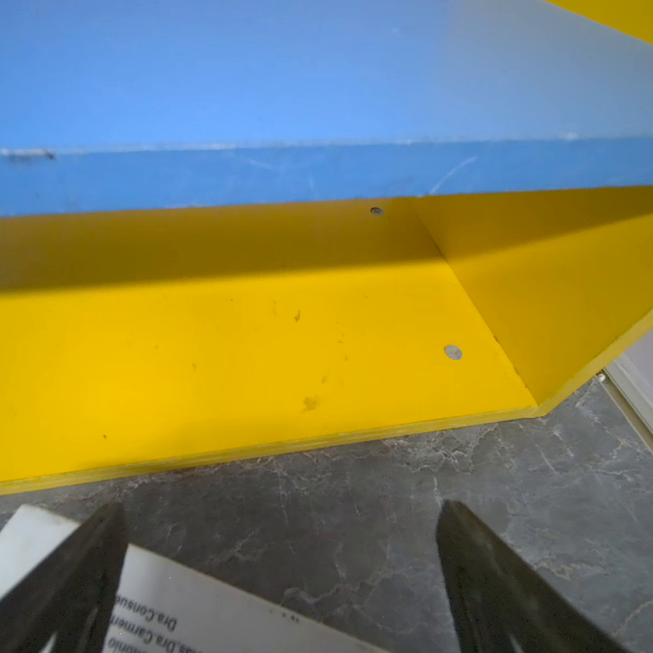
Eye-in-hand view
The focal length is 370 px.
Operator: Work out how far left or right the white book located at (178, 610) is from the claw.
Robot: 1.1 inches to the left
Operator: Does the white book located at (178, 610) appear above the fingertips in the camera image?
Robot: no
